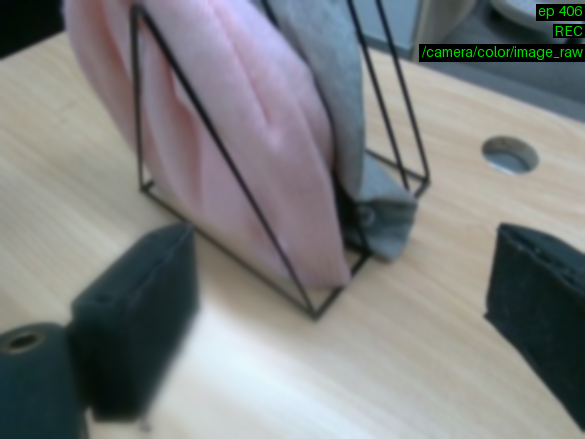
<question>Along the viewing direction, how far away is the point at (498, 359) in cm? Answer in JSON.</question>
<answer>{"result_cm": 24.4}</answer>
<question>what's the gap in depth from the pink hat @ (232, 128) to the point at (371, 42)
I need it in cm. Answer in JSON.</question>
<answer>{"result_cm": 131.5}</answer>
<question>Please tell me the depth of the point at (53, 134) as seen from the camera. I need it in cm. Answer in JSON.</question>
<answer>{"result_cm": 40.0}</answer>
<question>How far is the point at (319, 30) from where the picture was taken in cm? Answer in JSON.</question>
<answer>{"result_cm": 19.1}</answer>
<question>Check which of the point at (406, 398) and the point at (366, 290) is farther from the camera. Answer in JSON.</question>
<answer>{"result": "point at (366, 290)"}</answer>
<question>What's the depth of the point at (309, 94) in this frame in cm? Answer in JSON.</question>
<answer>{"result_cm": 19.7}</answer>
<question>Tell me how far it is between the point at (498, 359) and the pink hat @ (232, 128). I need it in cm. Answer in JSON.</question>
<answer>{"result_cm": 21.2}</answer>
